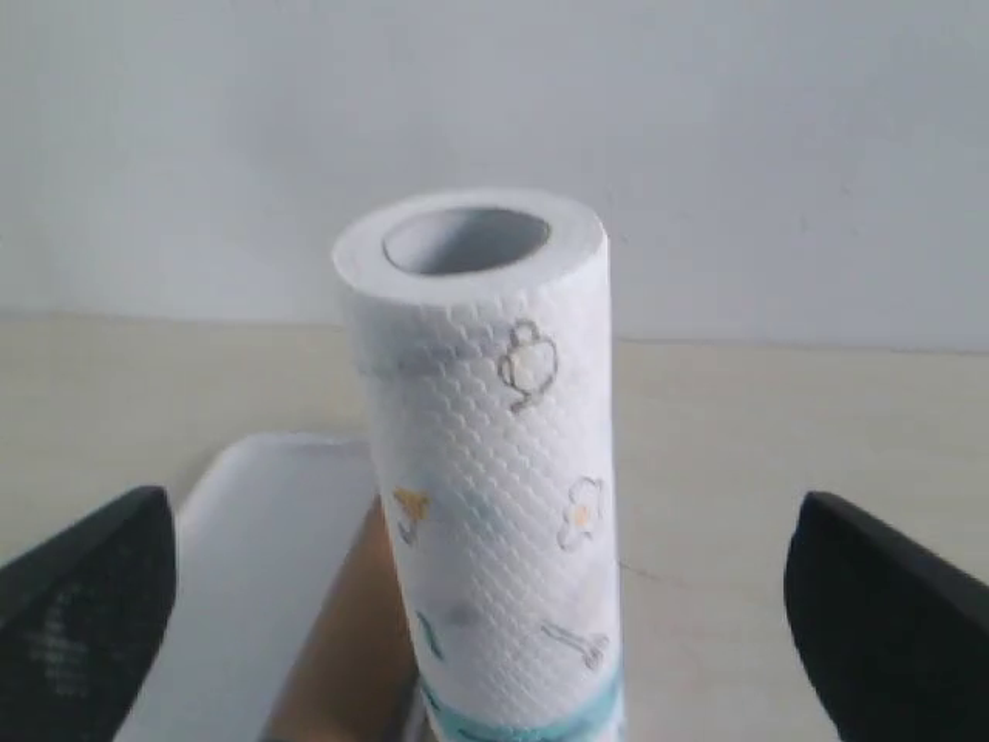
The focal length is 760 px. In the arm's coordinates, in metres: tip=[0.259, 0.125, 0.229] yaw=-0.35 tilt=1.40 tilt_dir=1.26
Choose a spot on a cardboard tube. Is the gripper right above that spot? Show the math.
Cardboard tube: pixel (345, 694)
Going straight down, the gripper lands: below the image
Error right in the image ≈ -0.098 m
Error up in the image ≈ 0.127 m
Image right, in the arm's axes = (cos(yaw), sin(yaw)) = (cos(-0.35), sin(-0.35)) = (0.939, -0.343)
Image up, in the arm's axes = (-sin(yaw), cos(yaw)) = (0.343, 0.939)
Move = error right × image right + error up × image up = -0.098 × (0.939, -0.343) + 0.127 × (0.343, 0.939) = (-0.048, 0.153) m
Target = tip + move = (0.259, 0.125) + (-0.048, 0.153) = (0.211, 0.278) m
Distance to move = √((-0.048)² + 0.153²) = 0.160 m
Lined up (within 0.02 m)? 0.160 ≥ 0.02, so no
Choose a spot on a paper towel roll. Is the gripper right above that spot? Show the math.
Paper towel roll: pixel (475, 289)
Going straight down, the gripper lands: below the image
Error right in the image ≈ -0.004 m
Error up in the image ≈ 0.092 m
Image right, in the arm's axes = (cos(yaw), sin(yaw)) = (cos(-0.35), sin(-0.35)) = (0.939, -0.343)
Image up, in the arm's axes = (-sin(yaw), cos(yaw)) = (0.343, 0.939)
Move = error right × image right + error up × image up = -0.004 × (0.939, -0.343) + 0.092 × (0.343, 0.939) = (0.028, 0.088) m
Target = tip + move = (0.259, 0.125) + (0.028, 0.088) = (0.287, 0.213) m
Distance to move = √(0.028² + 0.088²) = 0.092 m
Lined up (within 0.02 m)? 0.092 ≥ 0.02, so no
